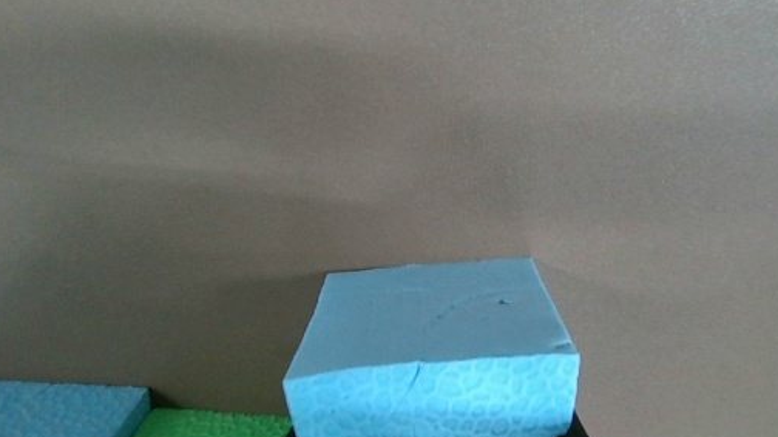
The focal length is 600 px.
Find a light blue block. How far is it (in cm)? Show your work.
Location: (431, 380)
Endpoints: (289, 409), (573, 409)
Apparent span = 573 − 289 = 284 px
Physical span ≈ 5.7 cm
Depth = focal length × physical span / apparent span = 600 × 5.7 / 284 = 12.0 cm
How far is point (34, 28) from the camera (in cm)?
15.1
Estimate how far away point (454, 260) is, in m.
0.175
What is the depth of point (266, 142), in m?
0.162
